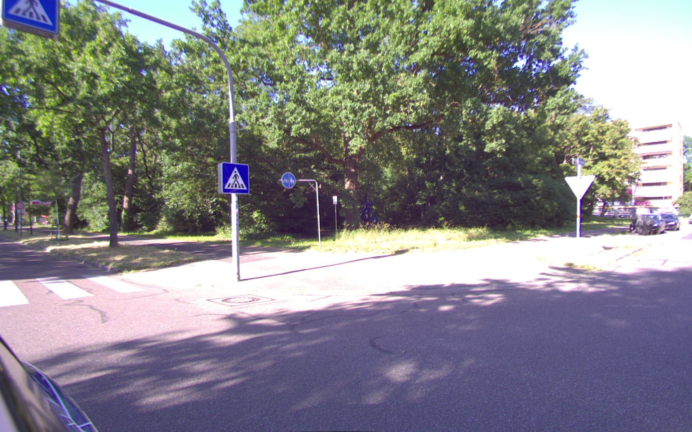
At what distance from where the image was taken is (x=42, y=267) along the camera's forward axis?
12951 millimetres

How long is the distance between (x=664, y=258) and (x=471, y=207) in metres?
14.8

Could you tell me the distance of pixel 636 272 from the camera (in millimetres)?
9767

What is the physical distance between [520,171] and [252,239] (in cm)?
2364

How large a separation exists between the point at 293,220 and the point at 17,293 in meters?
16.1

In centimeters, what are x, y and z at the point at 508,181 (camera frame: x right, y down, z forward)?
(1281, -246, 2742)

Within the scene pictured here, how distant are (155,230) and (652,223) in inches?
1563

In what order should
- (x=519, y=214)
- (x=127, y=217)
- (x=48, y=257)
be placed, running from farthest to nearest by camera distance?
(x=127, y=217) > (x=519, y=214) > (x=48, y=257)

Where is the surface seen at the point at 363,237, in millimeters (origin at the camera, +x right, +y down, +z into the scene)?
(1179, 1174, 18861)

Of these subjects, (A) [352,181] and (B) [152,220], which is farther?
(B) [152,220]

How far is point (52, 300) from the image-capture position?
692 cm

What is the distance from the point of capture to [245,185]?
920 cm

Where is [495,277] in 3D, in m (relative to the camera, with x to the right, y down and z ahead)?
(3.96, 1.55, 9.18)

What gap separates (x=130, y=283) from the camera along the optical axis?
9299mm

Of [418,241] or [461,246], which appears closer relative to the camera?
[461,246]

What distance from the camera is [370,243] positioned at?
677 inches

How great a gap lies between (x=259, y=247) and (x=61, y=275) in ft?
26.5

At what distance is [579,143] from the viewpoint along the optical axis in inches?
1507

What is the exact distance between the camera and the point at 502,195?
26581 mm

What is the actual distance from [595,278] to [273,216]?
56.9ft

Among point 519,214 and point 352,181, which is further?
point 519,214

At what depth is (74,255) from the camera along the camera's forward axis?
15.4 meters

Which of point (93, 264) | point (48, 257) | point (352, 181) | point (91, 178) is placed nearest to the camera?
point (93, 264)
